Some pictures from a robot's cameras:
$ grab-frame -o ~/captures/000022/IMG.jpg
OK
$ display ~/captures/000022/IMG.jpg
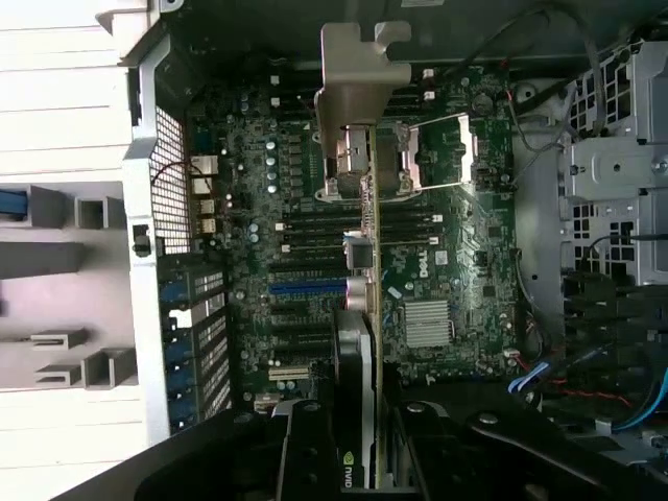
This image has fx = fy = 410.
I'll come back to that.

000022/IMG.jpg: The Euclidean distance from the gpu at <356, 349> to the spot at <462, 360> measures 12.1 inches.
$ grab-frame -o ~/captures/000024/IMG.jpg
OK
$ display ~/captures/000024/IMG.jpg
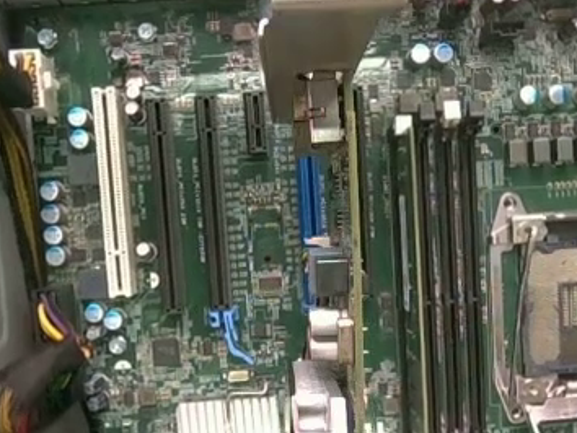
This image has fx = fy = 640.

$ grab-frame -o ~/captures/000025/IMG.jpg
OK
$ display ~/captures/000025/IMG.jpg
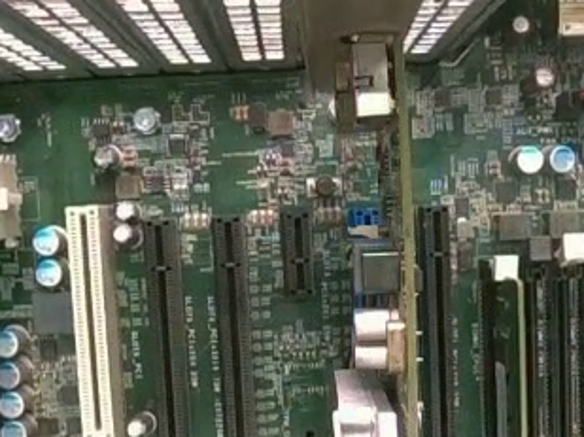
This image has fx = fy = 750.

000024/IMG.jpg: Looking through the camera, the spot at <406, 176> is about 10.2 inches away.
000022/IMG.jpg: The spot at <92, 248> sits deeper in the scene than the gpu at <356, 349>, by 10.9 inches.
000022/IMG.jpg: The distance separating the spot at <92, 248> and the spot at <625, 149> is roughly 19.3 inches.
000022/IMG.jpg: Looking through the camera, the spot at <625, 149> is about 12.7 inches away.
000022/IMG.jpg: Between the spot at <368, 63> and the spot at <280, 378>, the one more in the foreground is the spot at <368, 63>.
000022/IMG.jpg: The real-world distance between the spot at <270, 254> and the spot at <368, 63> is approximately 11.6 inches.
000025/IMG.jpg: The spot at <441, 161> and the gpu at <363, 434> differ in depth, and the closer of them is the gpu at <363, 434>.
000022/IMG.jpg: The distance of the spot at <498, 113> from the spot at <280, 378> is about 13.1 inches.
